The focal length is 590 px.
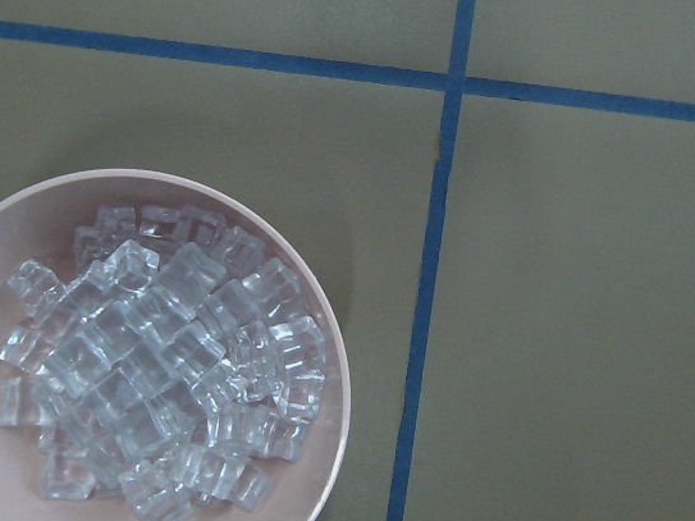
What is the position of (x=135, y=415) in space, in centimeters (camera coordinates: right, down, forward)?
(-10.9, 8.0, 30.2)

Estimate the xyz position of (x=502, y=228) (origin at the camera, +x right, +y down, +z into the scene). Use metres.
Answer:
(0.092, -0.019, 0.354)

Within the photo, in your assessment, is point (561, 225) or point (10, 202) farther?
point (561, 225)

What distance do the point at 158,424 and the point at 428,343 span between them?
0.160 meters

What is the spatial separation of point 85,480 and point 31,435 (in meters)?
0.038

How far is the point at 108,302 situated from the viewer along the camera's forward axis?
11.79 inches

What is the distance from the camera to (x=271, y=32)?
1.126 ft

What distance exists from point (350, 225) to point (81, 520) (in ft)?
0.715

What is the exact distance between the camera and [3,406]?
12.19 inches

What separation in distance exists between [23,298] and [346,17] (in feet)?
0.780

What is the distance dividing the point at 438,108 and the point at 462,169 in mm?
39

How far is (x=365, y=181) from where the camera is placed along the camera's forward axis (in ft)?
1.149

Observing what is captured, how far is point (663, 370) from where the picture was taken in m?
0.361

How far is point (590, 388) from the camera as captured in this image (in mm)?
362

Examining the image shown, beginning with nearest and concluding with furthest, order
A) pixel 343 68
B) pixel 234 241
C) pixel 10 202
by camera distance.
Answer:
pixel 10 202 < pixel 234 241 < pixel 343 68

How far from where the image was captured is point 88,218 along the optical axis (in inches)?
11.84

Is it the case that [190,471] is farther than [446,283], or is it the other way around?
[446,283]

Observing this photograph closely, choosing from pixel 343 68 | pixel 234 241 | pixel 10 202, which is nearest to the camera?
pixel 10 202

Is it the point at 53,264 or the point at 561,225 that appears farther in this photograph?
the point at 561,225

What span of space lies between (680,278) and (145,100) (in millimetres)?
334

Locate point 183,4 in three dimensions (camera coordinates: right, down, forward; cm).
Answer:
(-9.6, -15.0, 34.1)

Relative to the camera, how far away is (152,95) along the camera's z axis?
0.345 meters

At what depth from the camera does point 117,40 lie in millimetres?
342
